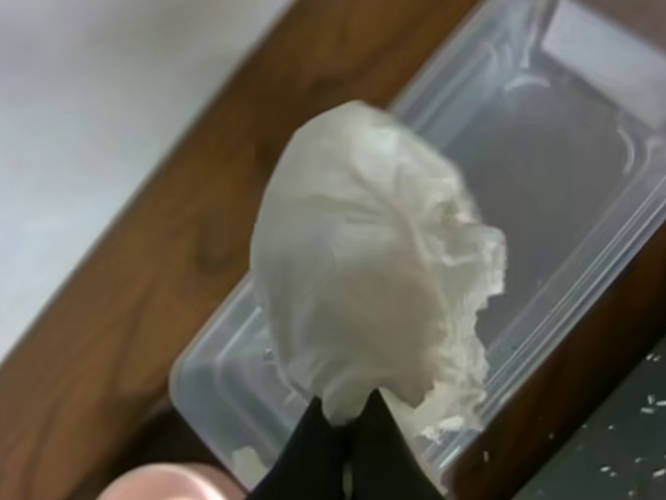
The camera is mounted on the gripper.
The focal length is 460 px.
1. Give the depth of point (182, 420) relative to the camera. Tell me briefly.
The z-distance from the camera to point (182, 420) is 35.0 cm.
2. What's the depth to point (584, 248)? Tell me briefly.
Point (584, 248) has a depth from the camera of 29.9 cm.
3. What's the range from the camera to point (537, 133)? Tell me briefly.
In camera coordinates, point (537, 133) has a depth of 31.9 cm.
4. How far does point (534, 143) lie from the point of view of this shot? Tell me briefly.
Point (534, 143) lies at roughly 31.8 cm from the camera.
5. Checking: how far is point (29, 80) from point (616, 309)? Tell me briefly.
The segment joining point (29, 80) and point (616, 309) has a length of 38.5 cm.
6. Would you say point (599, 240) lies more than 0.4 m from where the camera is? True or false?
False.
